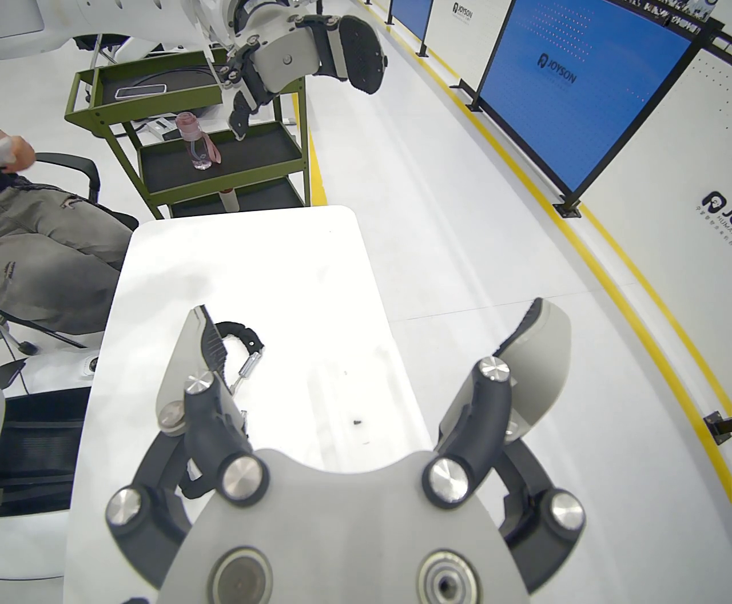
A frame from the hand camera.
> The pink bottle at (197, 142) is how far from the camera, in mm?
~1065 mm
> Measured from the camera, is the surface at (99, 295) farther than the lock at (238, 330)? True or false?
true
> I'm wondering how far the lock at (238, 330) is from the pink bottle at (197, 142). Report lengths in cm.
~92.6 cm
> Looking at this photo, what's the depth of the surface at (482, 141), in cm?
~224.2 cm
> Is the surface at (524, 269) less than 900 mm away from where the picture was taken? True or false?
false
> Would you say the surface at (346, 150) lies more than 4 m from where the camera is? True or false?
false
